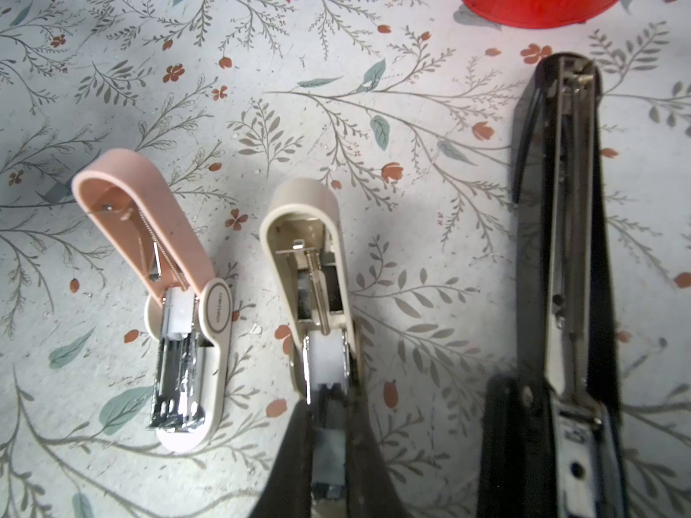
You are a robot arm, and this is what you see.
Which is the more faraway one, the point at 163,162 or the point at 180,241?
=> point at 163,162
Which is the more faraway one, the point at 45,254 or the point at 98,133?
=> point at 98,133
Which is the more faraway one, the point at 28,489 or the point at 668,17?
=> point at 668,17
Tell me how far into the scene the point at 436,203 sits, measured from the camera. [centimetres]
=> 14.9
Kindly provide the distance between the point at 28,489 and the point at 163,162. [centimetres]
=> 16.4
